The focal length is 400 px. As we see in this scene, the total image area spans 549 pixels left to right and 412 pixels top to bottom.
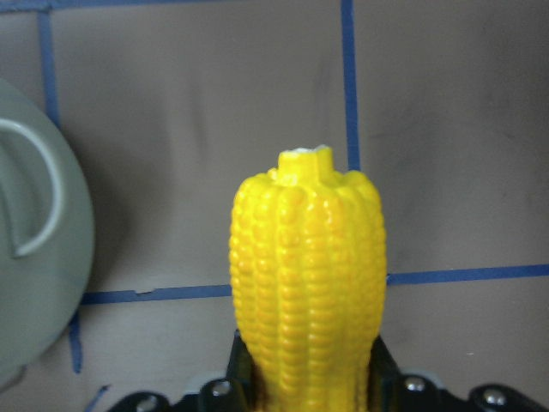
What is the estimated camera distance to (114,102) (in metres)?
0.322

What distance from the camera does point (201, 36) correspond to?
1.046ft

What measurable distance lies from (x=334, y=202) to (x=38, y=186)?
0.607 feet

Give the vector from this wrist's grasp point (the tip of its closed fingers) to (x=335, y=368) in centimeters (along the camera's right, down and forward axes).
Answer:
(0.7, -0.7, -3.6)

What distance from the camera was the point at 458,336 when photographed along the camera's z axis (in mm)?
340

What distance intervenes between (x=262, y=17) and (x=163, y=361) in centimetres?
29.6

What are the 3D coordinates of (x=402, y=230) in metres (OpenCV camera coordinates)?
(0.106, 0.019, 0.333)

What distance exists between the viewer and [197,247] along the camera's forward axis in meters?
0.332

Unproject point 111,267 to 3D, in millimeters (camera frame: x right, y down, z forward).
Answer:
(-137, 50, 332)

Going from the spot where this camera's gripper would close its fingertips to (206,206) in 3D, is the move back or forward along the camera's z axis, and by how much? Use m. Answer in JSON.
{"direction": "forward", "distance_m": 0.169}

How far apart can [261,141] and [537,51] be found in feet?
0.777

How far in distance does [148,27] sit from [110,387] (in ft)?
0.989

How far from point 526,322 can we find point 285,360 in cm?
30.7

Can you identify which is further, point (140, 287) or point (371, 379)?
point (140, 287)

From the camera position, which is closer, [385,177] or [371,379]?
[371,379]

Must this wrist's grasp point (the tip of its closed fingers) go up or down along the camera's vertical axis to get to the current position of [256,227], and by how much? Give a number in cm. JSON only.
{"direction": "up", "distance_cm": 5.2}

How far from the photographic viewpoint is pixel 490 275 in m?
0.336

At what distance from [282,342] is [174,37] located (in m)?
0.278

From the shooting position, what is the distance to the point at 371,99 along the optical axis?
12.76 inches

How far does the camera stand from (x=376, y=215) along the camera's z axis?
0.405 ft

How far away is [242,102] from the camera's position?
1.060ft

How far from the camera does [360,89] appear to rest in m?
0.323

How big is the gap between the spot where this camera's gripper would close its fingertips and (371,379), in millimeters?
33

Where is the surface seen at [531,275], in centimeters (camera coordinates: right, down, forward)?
(21.7, 5.7, 33.7)

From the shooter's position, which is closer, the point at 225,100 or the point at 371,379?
the point at 371,379
